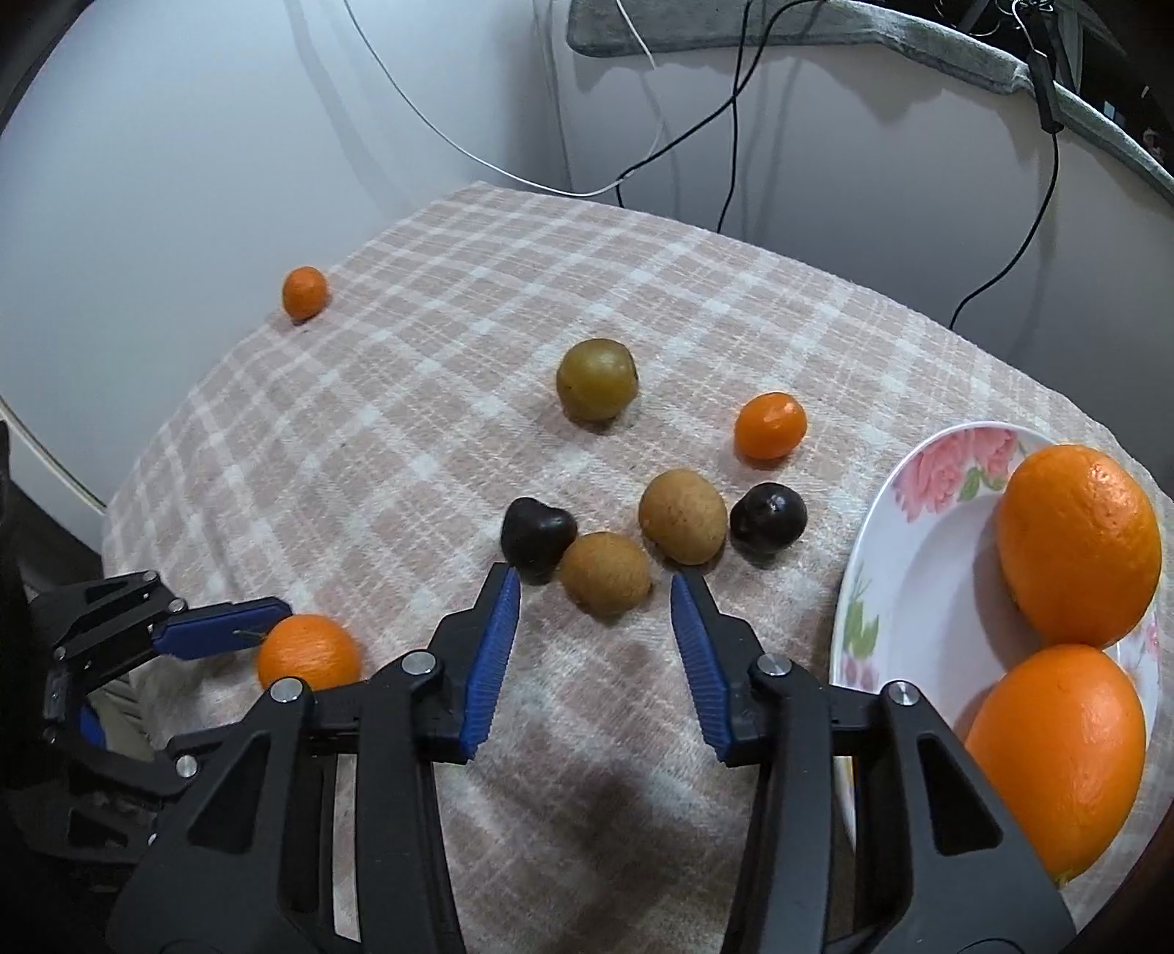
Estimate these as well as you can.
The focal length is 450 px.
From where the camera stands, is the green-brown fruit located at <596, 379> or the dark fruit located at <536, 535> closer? dark fruit
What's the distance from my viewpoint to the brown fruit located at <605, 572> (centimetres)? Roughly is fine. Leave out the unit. 13
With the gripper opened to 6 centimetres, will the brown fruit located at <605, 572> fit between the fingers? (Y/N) Y.
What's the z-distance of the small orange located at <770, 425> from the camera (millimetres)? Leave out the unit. 151
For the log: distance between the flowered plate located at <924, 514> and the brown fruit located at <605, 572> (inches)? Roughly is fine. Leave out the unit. 4
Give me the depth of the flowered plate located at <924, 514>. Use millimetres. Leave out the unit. 117
